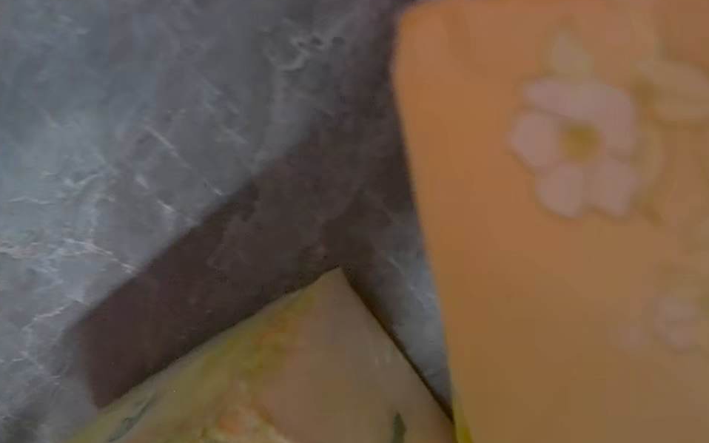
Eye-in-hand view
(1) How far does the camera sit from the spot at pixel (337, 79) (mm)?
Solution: Close to 115 mm.
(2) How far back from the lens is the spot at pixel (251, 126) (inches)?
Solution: Roughly 5.0 in.
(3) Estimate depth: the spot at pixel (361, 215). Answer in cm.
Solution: Somewhere near 12.6 cm.
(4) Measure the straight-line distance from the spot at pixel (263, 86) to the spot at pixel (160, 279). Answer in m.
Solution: Close to 0.069 m.
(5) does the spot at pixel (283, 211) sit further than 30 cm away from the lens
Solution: no
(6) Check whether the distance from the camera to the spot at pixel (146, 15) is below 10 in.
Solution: yes
